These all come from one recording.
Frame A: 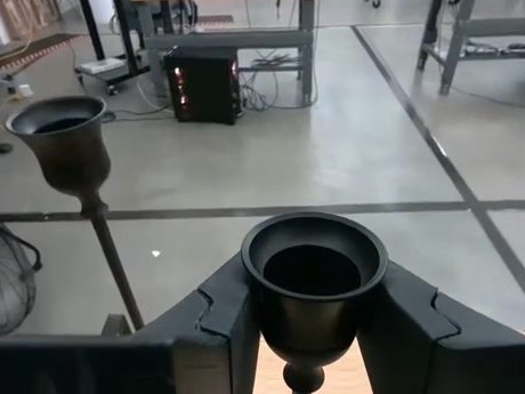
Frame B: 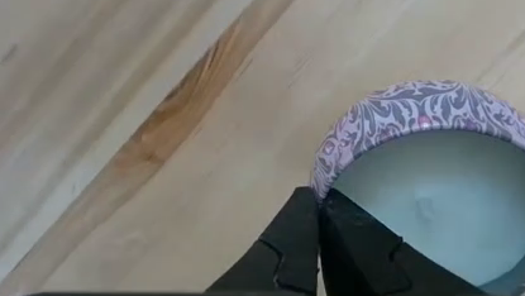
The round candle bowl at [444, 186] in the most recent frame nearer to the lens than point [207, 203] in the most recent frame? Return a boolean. true
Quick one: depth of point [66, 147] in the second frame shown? Somewhere near 0.14 m.
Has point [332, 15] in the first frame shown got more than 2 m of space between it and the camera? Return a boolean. true
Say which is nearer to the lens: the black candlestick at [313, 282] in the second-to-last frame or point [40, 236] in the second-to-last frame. The black candlestick at [313, 282] in the second-to-last frame is closer.
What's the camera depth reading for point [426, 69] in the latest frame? Approximately 0.16 m.
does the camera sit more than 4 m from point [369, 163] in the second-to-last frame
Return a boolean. false
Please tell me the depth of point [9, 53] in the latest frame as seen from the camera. 0.13 m.
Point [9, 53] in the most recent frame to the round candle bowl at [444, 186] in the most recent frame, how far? Just about 0.14 m.
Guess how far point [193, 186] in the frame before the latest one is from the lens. Somewhere near 2.12 m.
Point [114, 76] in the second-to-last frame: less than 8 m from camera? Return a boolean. true
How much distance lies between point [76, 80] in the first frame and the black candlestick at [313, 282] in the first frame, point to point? Around 3.86 m.
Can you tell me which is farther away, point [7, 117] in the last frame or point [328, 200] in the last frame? Point [7, 117] in the last frame, by depth.
